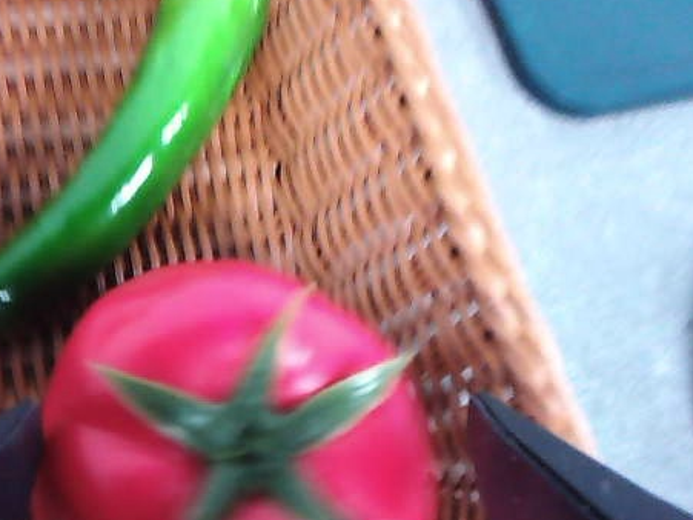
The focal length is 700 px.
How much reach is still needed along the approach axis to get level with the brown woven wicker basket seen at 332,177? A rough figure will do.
9 centimeters
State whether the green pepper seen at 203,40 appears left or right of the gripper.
Left
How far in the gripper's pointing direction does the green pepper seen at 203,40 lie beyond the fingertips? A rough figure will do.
10 centimeters
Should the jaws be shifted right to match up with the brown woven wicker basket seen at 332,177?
Yes
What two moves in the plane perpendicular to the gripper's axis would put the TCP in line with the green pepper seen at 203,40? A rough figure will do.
Left 2 centimeters, then up 6 centimeters
